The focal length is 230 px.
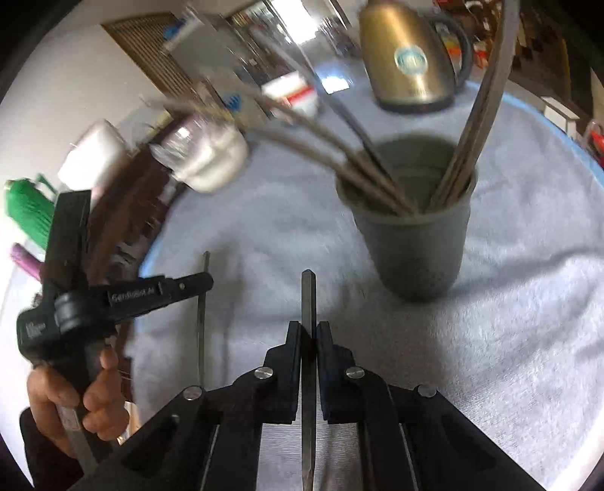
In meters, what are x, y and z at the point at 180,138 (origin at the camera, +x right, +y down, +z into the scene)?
(-0.241, -0.245, 0.350)

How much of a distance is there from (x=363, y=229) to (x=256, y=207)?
0.25 meters

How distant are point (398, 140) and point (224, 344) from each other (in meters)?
0.25

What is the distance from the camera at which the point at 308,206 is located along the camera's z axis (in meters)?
0.28

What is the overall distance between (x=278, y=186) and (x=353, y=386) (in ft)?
1.05

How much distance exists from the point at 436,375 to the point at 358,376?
0.10m

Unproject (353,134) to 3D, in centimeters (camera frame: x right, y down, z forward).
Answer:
(7.7, -21.8, 33.3)

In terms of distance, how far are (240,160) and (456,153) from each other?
0.44 meters

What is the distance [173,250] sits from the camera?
0.41 meters

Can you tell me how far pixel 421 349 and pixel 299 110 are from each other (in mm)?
461

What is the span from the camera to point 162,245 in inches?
17.76

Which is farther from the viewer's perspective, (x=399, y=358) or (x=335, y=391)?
(x=399, y=358)

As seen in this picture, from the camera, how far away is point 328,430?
14.4 centimetres

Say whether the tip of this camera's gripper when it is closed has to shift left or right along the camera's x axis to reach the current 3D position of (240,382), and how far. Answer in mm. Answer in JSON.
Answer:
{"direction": "left", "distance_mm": 24}

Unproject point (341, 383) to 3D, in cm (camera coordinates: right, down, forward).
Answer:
(1.3, 4.2, 7.6)

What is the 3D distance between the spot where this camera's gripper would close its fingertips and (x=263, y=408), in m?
0.07

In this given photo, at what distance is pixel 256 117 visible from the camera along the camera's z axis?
196.9cm

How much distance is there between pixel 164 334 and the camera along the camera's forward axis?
29.0cm

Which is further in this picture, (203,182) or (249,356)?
(203,182)

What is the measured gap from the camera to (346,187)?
0.13m

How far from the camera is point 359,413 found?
0.212ft

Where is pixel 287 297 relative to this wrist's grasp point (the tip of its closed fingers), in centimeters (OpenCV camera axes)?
(-2.0, -0.6, 9.7)

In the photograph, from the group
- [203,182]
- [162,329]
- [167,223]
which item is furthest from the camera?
[167,223]

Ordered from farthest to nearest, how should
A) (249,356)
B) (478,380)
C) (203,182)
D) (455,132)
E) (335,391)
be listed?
1. (203,182)
2. (455,132)
3. (249,356)
4. (478,380)
5. (335,391)

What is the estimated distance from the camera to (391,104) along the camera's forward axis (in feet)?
0.99

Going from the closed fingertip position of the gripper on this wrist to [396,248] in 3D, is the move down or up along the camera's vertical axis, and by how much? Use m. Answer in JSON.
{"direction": "up", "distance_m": 0.046}

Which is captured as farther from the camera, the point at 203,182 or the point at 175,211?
the point at 175,211
